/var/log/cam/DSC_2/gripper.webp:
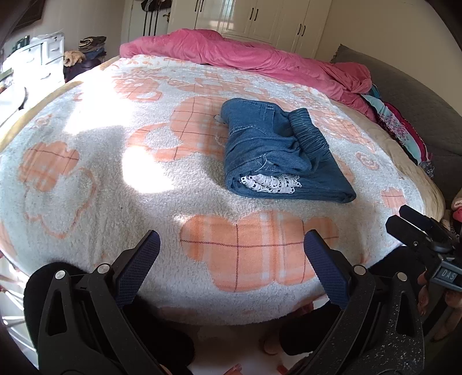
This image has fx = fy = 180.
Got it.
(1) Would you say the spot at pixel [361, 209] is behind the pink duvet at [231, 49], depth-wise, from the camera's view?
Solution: No
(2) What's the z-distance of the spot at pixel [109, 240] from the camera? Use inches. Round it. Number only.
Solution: 5
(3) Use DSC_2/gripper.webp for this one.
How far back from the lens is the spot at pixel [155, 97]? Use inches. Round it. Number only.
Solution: 12
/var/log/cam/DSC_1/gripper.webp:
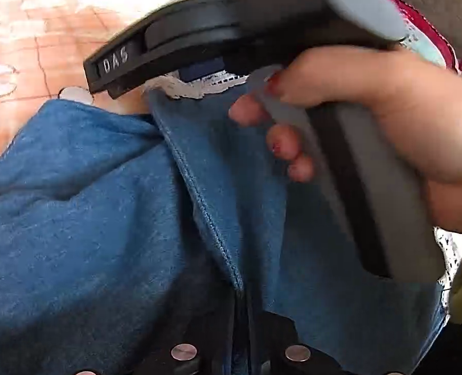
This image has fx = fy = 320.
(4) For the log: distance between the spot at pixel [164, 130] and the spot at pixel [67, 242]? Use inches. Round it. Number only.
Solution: 3
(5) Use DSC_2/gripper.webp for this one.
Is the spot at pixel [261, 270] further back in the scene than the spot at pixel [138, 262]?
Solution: Yes
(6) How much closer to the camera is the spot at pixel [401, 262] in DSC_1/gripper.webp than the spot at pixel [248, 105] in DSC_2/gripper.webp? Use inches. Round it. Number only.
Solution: 5
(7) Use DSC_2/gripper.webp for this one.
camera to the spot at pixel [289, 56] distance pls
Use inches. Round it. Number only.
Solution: 30
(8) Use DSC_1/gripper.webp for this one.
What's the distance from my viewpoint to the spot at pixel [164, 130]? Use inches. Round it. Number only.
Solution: 6
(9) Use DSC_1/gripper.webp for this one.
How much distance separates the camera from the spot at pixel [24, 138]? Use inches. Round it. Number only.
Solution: 5
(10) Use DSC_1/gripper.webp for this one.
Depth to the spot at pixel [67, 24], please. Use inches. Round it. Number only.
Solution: 10
